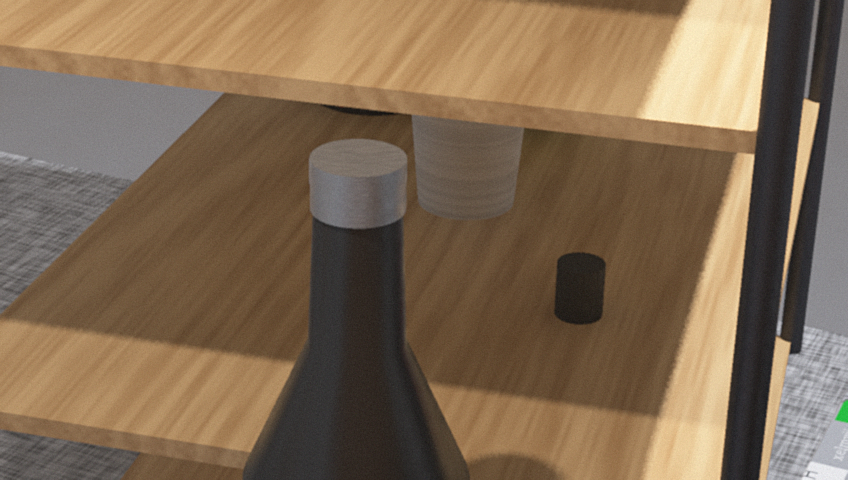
- How big is the depth gap between the point at column 189, row 111 and the cap seen at column 579, row 288?
- Approximately 243.4 centimeters
- In this picture, how far from the camera is the point at column 121, row 283?
- Approximately 81.2 centimeters
- Tell me how far it is between the point at column 189, row 111 and the cap seen at column 579, row 288.
- Approximately 249.0 centimeters
